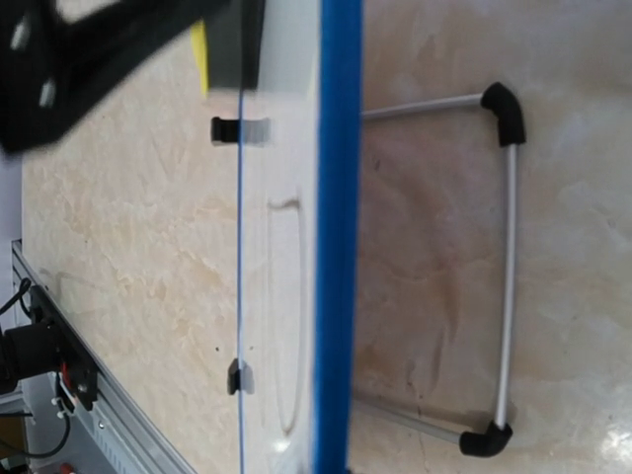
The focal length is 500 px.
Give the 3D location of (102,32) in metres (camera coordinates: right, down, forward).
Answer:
(-0.063, -0.062, 0.139)

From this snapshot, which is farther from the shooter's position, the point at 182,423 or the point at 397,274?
the point at 182,423

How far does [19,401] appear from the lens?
78.9 centimetres

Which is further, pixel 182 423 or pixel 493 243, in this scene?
pixel 182 423

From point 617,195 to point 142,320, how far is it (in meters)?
0.376

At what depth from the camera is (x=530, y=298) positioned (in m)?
0.194

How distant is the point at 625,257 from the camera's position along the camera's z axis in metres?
0.167

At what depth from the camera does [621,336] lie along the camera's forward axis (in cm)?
17.0

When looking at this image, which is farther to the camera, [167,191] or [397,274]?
[167,191]

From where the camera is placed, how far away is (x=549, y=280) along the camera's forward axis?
18.8cm

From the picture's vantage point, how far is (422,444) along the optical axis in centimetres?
24.0

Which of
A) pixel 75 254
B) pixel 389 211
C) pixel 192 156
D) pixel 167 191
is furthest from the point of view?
pixel 75 254

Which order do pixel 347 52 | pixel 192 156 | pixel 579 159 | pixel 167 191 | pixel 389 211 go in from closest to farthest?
pixel 347 52, pixel 579 159, pixel 389 211, pixel 192 156, pixel 167 191

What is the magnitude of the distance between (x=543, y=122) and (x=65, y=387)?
62.8cm

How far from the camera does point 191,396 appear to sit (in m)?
0.387

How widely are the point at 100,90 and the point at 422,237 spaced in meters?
0.148

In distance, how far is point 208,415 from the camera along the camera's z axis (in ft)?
1.220

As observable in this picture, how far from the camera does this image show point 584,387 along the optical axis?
0.598ft

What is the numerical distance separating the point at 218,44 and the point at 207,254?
0.675 ft

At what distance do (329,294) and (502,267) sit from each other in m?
0.152

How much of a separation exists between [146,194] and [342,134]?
35.1 centimetres

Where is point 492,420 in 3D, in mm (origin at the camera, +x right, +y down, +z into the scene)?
(82, 82, 212)

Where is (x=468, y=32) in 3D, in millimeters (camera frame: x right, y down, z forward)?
(66, -86, 197)
